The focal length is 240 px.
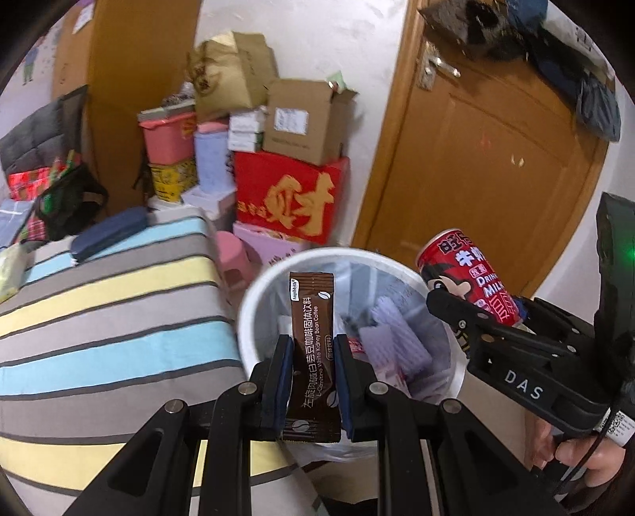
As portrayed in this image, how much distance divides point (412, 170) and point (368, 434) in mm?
851

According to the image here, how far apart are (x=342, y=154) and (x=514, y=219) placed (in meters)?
0.696

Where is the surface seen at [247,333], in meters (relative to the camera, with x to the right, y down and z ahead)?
(-0.061, 0.049, 0.211)

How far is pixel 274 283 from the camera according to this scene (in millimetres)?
271

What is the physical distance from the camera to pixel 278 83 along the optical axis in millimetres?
571

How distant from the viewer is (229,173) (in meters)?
0.843

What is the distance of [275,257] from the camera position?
97.8cm

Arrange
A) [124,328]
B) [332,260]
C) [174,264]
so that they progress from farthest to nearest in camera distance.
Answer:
[332,260], [174,264], [124,328]

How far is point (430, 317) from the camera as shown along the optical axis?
0.281 meters

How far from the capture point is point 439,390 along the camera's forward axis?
0.663ft

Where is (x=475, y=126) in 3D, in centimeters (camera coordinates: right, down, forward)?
(51.5, -48.8, 53.7)

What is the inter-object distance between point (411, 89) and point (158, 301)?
84.7 cm

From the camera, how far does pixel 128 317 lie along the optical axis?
0.657 ft

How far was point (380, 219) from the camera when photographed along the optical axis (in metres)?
0.896

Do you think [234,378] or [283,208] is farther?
[283,208]

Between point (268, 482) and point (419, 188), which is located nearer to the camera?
point (268, 482)

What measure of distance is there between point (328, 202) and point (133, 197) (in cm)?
85.7

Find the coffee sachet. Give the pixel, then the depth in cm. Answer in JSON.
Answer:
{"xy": [311, 349], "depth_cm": 11.7}
